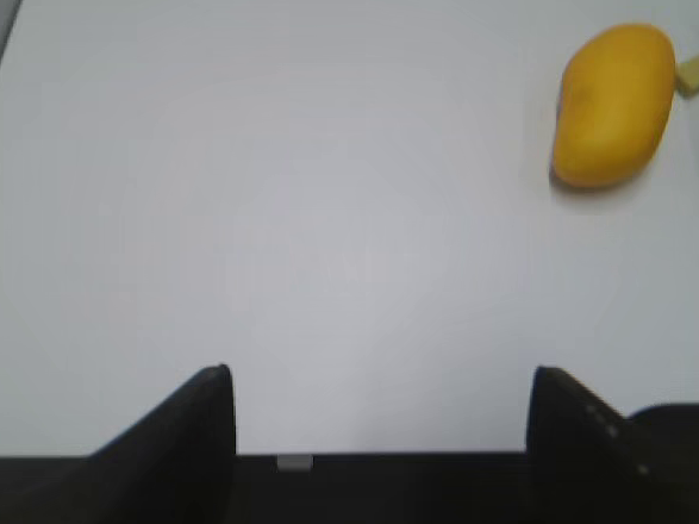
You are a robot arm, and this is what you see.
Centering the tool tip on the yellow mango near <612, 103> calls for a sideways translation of 136 mm to the right.
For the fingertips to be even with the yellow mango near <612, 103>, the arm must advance 242 mm.
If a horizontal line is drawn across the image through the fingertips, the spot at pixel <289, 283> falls above it.
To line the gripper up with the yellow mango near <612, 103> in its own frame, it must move 32 mm up.
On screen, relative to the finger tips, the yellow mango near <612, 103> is higher.
